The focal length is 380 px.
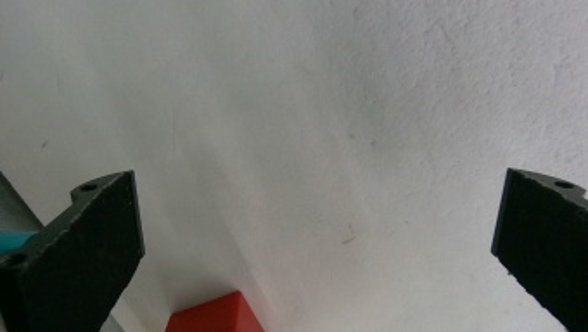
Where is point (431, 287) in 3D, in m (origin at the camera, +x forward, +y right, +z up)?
(0.151, 0.055, -0.049)

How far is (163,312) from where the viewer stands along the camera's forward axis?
0.145m

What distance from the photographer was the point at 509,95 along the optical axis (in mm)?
126

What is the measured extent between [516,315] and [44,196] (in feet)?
0.623

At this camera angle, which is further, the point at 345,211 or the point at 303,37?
the point at 345,211

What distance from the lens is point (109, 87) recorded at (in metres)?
0.112

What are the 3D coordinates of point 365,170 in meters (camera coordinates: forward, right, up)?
(0.130, 0.024, -0.002)

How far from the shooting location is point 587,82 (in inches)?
5.02

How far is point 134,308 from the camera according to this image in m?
0.143

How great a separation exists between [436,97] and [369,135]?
25 millimetres

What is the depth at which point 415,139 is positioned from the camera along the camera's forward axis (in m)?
0.128

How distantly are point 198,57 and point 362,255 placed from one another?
0.091m

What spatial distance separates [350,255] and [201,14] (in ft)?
0.319

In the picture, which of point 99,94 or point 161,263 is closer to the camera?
point 99,94

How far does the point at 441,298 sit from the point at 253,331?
77 mm

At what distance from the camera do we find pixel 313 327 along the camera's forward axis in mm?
153

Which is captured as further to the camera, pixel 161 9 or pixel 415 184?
pixel 415 184

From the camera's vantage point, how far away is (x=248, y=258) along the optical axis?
139 millimetres

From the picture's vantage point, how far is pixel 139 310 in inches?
5.65

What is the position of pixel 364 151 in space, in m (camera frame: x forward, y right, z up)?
(0.128, 0.023, 0.005)
